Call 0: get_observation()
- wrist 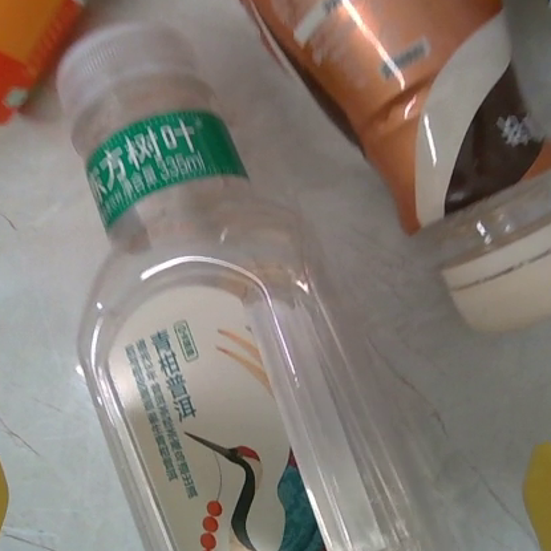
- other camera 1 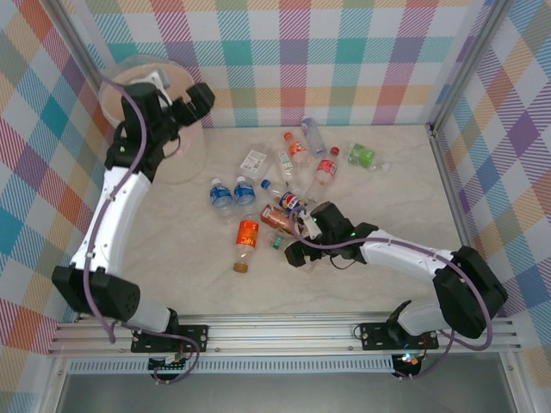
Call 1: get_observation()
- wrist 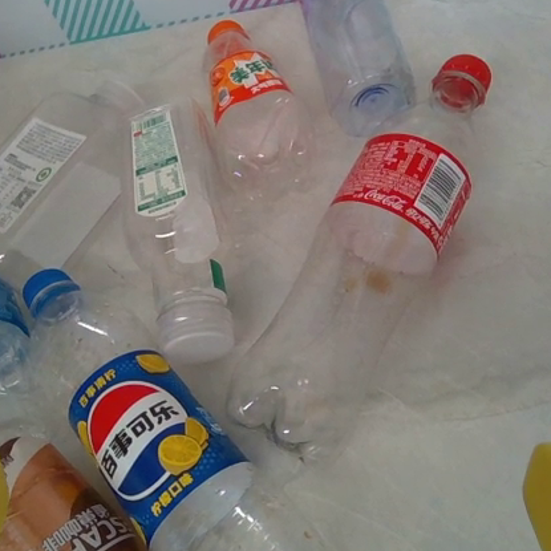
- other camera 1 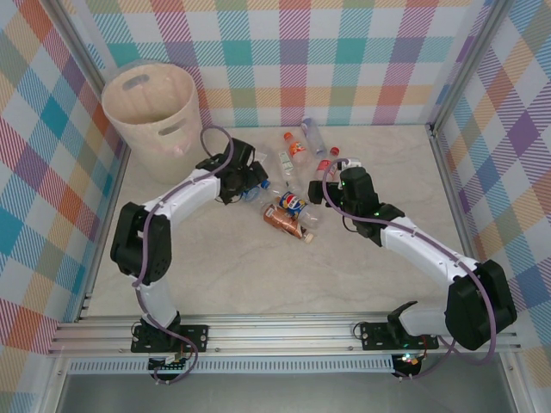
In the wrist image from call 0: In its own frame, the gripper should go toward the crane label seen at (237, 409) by 5mm left and 5mm up.
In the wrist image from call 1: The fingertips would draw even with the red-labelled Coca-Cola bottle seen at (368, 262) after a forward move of 150mm.
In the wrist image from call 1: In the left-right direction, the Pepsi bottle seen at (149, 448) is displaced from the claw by 47mm left.
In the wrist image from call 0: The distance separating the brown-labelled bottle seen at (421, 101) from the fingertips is 81mm.
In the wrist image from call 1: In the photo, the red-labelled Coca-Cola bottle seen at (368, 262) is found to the right of the gripper.
